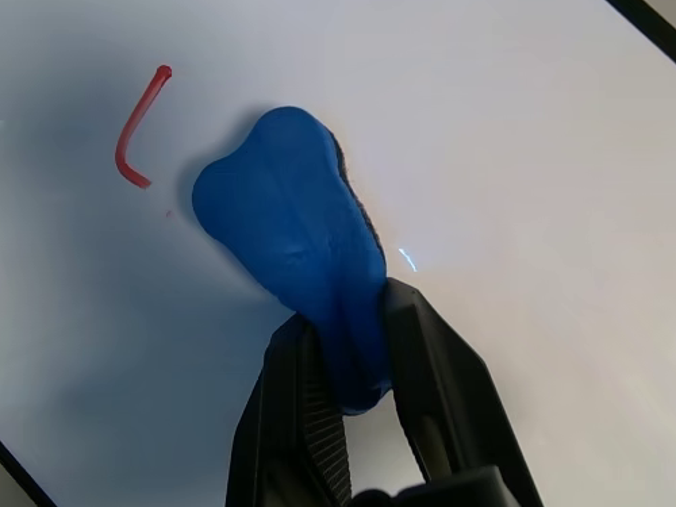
What's the camera depth reading for the blue eraser at (272, 203) in millimetres?
Around 127 mm.
Tell me how far into the scene point (296, 483) sits, measured from the camera. Answer in millimetres.
Around 89 mm.
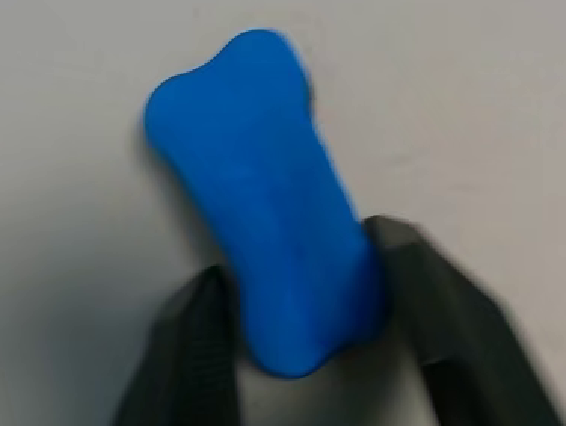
What's the camera depth reading for the eraser at (266, 222) in millimetres?
Around 126 mm.
Tell me how far into the scene point (541, 339) sits, measured from the camera. Answer in millimetres.
Around 145 mm.
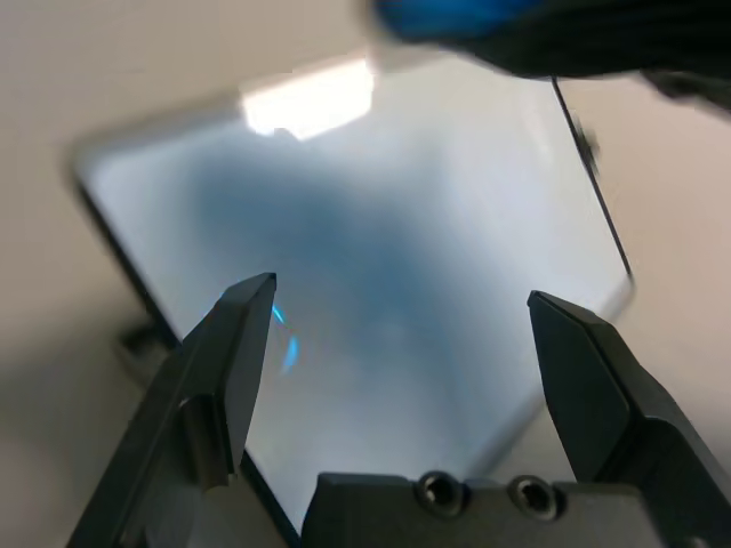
What's the camera depth reading for point (263, 284) in millimetres?
Around 111 mm.
Tell me how far into the scene point (226, 418) sits, measured from the camera. Answer in millimetres.
Around 79 mm.
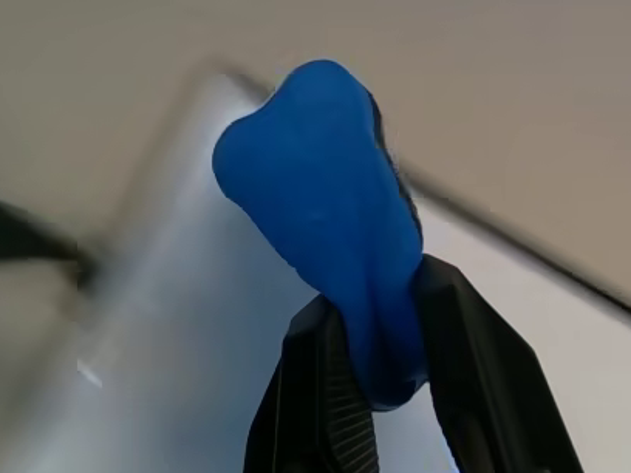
What's the camera depth reading for the eraser at (328, 217) in millimetres?
Around 120 mm.
Tell me how far into the scene point (457, 300) sits, measured from the camera. Answer in millimetres.
Around 101 mm.
